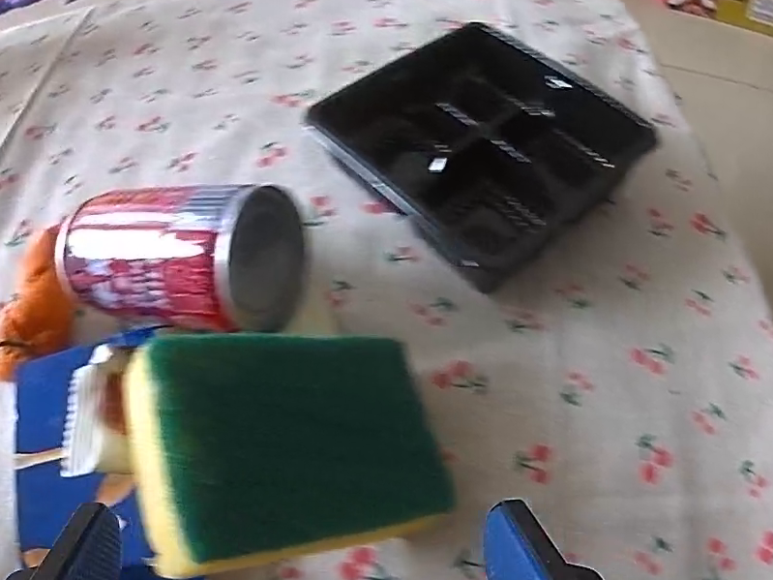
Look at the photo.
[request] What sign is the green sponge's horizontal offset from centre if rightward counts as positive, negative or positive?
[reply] negative
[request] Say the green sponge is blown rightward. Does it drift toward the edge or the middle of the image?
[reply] the middle
